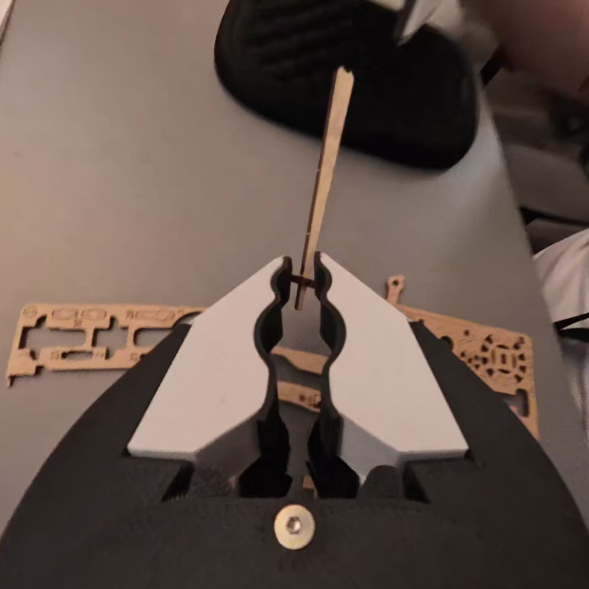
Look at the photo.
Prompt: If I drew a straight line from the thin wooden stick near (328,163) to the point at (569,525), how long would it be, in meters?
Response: 0.13m

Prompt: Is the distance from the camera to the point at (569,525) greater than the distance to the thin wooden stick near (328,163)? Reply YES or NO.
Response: NO

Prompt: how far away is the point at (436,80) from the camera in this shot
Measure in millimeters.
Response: 231mm

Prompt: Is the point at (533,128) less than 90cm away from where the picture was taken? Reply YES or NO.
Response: NO

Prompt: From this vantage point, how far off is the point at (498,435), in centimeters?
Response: 7cm

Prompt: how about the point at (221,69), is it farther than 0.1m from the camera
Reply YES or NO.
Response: YES

